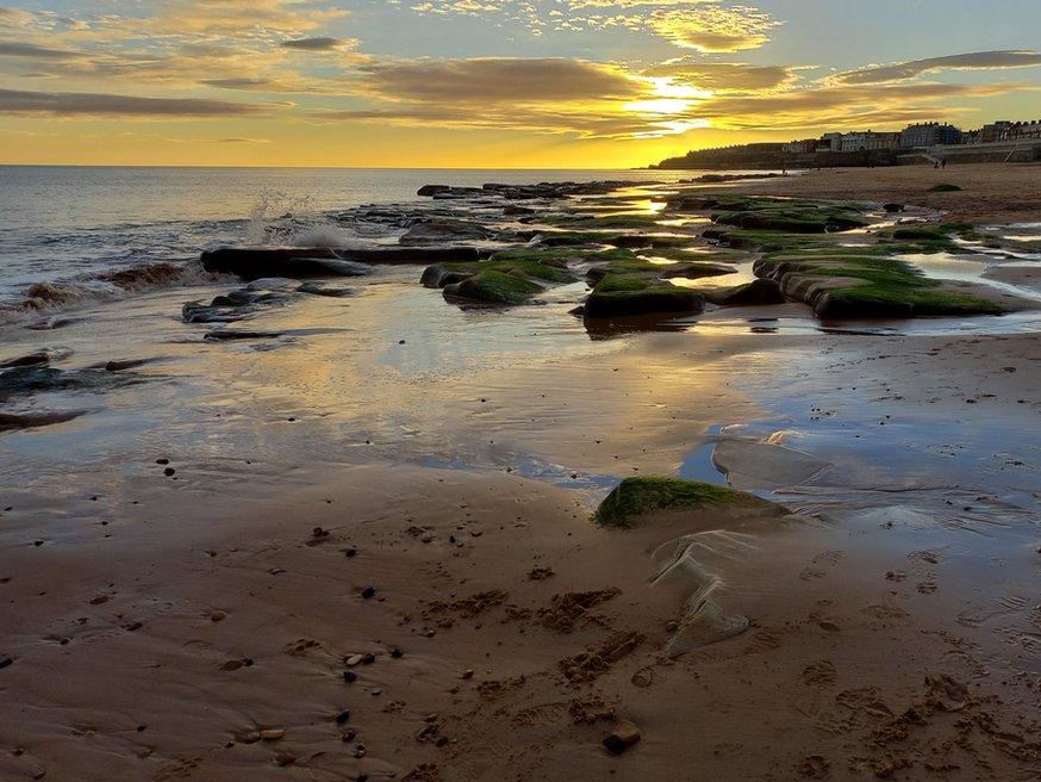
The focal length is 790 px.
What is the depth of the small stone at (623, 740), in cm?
319.3
